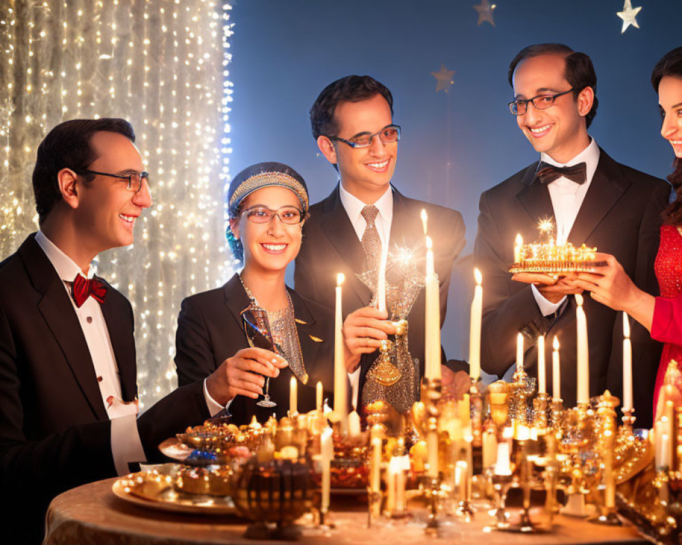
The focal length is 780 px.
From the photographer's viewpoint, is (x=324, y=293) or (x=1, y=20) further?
(x=1, y=20)

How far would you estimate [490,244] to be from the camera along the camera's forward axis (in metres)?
4.26

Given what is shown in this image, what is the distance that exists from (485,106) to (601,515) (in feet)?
12.3

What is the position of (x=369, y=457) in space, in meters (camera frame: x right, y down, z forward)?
(0.08, 0.50, 2.09)

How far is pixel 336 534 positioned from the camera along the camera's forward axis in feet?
5.52

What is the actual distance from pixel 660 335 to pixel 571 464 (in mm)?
1508

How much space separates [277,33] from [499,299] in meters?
2.87

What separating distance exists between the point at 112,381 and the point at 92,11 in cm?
423

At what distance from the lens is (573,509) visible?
185cm

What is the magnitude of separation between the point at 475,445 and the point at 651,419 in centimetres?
209

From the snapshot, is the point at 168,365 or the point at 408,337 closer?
the point at 408,337

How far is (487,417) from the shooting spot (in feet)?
7.51

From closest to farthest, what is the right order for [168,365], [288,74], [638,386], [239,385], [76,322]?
1. [239,385]
2. [76,322]
3. [638,386]
4. [288,74]
5. [168,365]

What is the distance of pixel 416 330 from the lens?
13.4 feet

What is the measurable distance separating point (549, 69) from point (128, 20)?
4132mm

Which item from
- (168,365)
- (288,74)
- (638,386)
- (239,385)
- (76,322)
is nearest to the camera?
(239,385)

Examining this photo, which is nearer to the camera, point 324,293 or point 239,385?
point 239,385

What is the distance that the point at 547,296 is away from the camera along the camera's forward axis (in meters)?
3.68

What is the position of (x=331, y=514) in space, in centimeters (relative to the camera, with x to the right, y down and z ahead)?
(-2, 57, 184)

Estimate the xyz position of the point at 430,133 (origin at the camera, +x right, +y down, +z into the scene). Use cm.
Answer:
(60, -93, 520)

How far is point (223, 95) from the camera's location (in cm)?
733

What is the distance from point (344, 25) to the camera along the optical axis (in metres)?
5.48

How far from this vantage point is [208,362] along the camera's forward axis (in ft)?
11.7
